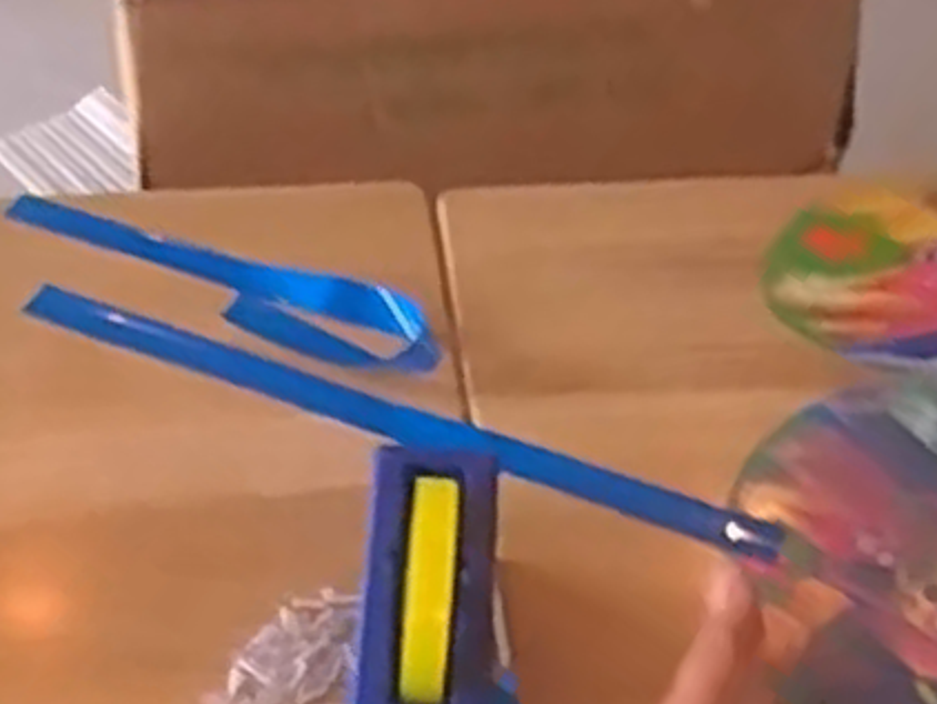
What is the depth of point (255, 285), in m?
0.973
